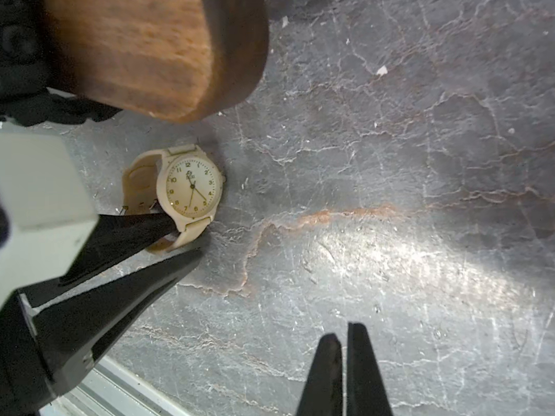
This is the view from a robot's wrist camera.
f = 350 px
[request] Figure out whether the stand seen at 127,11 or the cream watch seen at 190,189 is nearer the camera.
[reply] The stand.
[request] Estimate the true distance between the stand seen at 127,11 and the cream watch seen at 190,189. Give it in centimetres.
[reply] ~10.3 cm.
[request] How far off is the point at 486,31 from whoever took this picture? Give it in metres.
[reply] ~0.110 m.
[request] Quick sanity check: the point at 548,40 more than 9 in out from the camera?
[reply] No.
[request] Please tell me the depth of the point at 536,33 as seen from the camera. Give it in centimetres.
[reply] ~10.2 cm.
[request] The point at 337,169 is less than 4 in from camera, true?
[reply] No.
